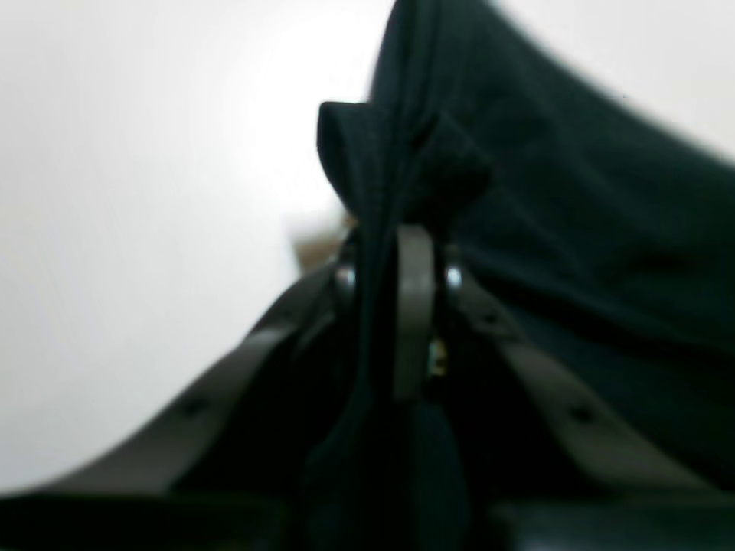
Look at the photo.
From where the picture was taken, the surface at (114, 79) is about 14.8 cm away.
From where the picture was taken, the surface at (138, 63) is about 14.9 cm away.
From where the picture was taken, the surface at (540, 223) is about 16.3 cm away.
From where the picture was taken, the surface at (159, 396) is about 14.0 cm away.
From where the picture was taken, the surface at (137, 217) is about 14.4 cm away.
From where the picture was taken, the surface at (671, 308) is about 16.6 cm away.
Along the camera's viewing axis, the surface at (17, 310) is 13.6 cm out.
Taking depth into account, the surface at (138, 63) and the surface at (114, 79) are 1.0 cm apart.
